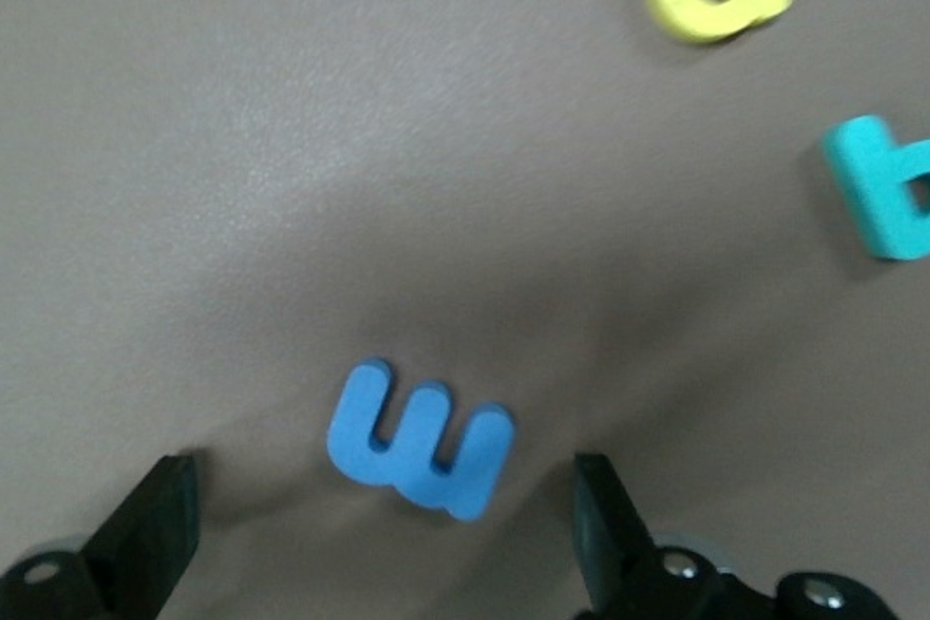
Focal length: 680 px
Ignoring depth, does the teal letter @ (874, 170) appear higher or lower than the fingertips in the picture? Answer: The teal letter @ (874, 170) is higher in the picture.
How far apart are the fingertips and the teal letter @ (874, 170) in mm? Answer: I'd put it at 128 millimetres.
